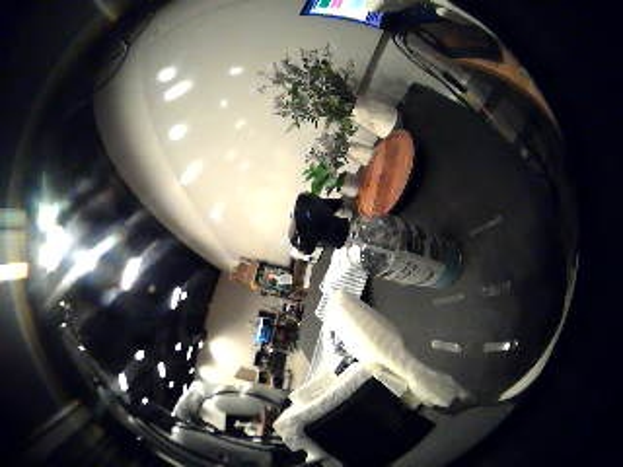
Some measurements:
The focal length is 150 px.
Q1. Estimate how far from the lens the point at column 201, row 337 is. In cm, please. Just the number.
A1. 391.1

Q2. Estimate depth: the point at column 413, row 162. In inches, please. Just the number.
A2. 9.1

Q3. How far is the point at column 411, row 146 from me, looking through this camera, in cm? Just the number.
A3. 23.8

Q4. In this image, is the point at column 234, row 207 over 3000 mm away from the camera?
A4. No

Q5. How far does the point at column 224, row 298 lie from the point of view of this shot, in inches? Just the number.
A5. 199.5

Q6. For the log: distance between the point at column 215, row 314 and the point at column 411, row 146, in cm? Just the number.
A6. 683.9

